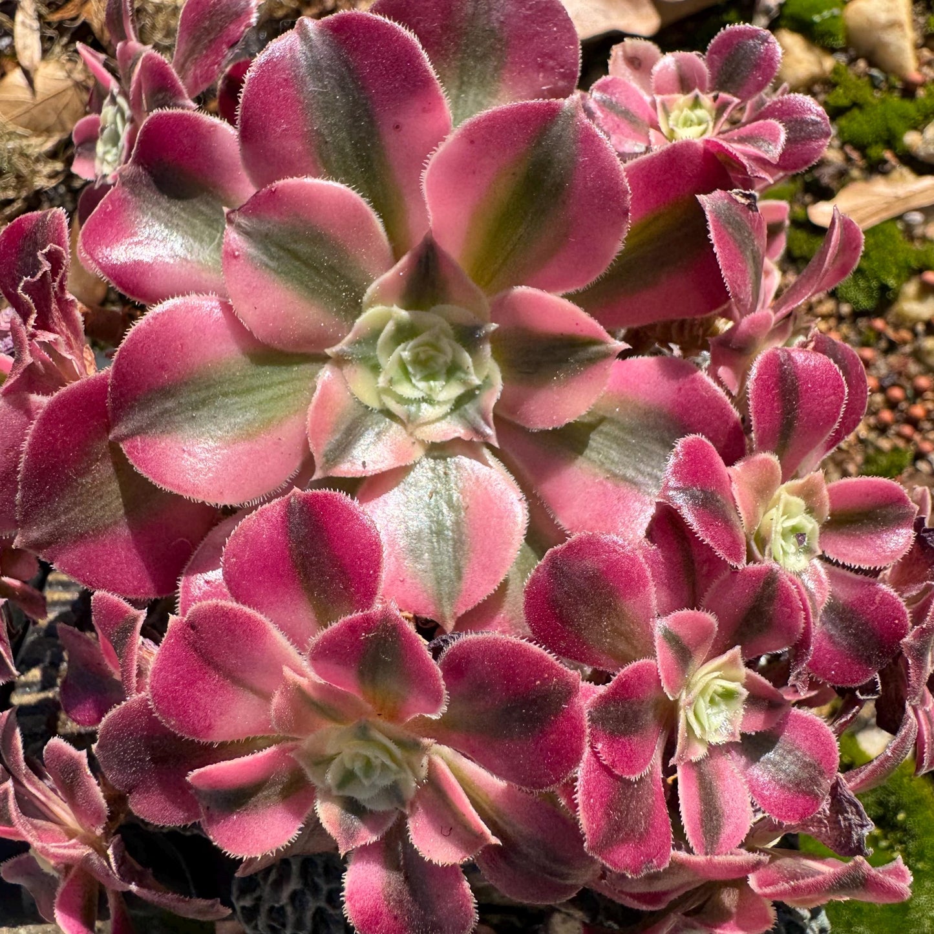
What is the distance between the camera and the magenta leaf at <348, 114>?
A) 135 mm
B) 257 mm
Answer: B
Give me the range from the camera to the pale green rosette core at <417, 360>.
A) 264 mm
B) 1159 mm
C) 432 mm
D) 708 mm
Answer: A
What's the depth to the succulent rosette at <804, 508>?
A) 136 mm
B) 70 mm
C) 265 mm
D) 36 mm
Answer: C
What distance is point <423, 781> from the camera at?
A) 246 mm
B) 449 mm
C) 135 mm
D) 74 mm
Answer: A
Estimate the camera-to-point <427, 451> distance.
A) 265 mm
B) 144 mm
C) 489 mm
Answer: A
